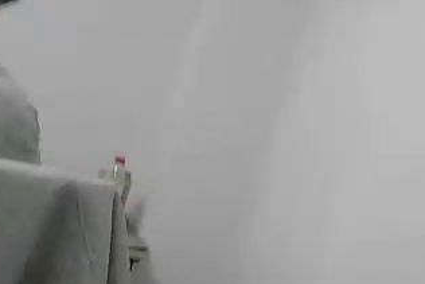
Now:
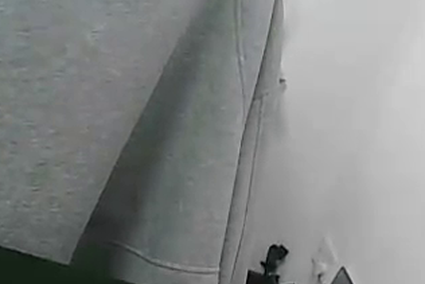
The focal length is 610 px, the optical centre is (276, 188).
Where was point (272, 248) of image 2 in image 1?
out of view
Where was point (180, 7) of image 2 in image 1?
[26, 226]
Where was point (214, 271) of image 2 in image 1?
out of view
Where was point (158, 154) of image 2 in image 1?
out of view
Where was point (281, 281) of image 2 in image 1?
out of view
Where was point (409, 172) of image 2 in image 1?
out of view
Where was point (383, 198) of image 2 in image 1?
out of view
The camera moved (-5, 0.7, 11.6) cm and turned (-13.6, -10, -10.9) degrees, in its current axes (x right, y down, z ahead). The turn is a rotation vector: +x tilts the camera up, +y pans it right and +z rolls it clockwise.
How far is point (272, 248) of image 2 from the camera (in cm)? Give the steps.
Same point in image 1: out of view, so can't triangulate
Depth ≈ 179.5 cm
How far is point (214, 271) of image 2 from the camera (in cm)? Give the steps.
Same point in image 1: out of view, so can't triangulate
Depth ≈ 67.6 cm
